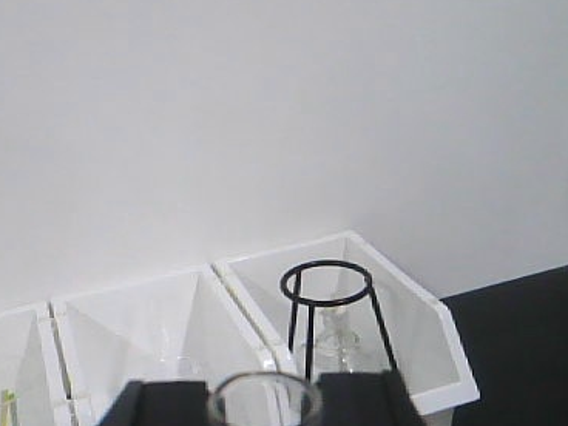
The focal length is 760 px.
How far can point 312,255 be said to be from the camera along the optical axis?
0.779 metres

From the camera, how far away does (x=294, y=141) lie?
0.743m

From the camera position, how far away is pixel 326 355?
67.8cm

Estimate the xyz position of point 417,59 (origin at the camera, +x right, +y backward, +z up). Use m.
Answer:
(0.131, -0.763, 0.151)

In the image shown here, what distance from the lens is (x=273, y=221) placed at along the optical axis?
765 mm

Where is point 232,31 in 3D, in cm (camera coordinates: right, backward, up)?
(-4.6, -68.3, 16.1)

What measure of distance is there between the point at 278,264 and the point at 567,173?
364mm

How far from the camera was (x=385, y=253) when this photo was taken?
831 millimetres

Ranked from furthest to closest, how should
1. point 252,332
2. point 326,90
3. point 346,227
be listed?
point 346,227 > point 326,90 > point 252,332

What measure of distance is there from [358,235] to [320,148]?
110mm

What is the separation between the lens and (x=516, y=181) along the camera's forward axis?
0.865 metres

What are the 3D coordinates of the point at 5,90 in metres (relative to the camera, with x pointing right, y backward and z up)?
(-0.230, -0.626, 0.101)

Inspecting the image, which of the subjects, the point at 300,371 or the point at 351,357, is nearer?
the point at 300,371

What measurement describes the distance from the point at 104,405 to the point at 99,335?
0.065 m

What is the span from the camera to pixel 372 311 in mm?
690

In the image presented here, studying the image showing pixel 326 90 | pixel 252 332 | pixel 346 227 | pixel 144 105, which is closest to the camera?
pixel 252 332

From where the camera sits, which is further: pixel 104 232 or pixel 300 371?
pixel 104 232

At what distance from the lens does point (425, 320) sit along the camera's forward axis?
65.5 centimetres

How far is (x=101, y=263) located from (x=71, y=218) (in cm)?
5.3

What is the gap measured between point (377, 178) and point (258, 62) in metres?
0.182

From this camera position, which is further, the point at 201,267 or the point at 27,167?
the point at 201,267

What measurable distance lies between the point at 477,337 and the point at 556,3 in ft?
1.159

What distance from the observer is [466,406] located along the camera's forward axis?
2.285ft
